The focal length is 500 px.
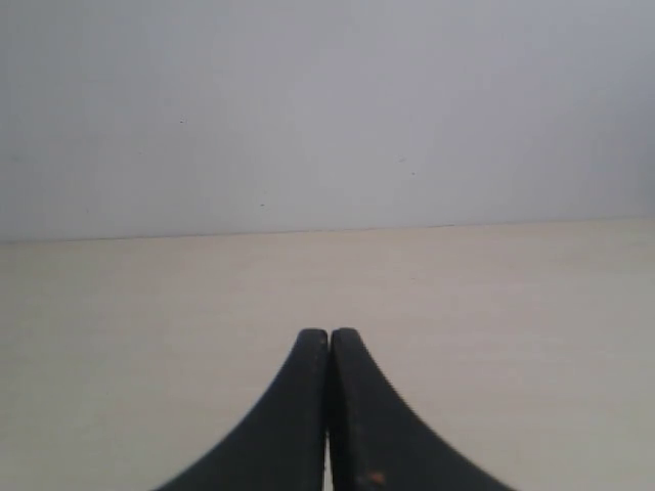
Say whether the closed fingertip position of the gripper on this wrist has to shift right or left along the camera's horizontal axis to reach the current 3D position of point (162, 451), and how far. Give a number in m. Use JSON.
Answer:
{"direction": "left", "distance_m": 0.119}

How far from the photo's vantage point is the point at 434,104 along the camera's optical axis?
2.028 ft

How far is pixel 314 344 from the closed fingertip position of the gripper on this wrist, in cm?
1.5

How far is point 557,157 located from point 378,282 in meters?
0.29

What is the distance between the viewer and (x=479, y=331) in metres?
0.48

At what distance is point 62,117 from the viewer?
640 millimetres

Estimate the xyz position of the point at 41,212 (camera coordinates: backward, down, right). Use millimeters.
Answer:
(-705, -18, -394)

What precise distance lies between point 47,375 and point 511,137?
0.57 metres

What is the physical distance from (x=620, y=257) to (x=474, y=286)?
0.624 ft

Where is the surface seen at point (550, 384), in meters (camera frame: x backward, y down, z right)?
(-0.414, 0.129, 0.182)

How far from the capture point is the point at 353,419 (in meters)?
0.08

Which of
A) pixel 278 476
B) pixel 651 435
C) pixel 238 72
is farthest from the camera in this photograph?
pixel 238 72

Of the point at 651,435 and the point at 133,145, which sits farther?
the point at 133,145

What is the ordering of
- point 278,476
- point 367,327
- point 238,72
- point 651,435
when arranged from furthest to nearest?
point 238,72 > point 367,327 > point 651,435 > point 278,476

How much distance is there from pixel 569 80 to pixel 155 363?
1.806ft

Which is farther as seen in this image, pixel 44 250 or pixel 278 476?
pixel 44 250

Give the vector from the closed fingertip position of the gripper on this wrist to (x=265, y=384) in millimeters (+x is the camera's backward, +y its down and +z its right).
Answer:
(-309, 103, -51)

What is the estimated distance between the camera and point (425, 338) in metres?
0.47

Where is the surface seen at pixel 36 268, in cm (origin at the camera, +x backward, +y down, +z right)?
(-63.6, 5.4, -36.2)

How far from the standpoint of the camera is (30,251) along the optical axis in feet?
2.24

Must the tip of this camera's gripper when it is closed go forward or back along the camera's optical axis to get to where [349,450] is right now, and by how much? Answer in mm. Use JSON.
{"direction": "back", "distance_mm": 48}

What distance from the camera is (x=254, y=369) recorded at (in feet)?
1.46

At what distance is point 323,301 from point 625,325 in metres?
0.29

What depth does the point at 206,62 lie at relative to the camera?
1.979 feet

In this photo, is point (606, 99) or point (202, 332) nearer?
point (202, 332)

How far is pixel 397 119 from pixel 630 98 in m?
0.28

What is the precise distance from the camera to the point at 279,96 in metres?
0.62
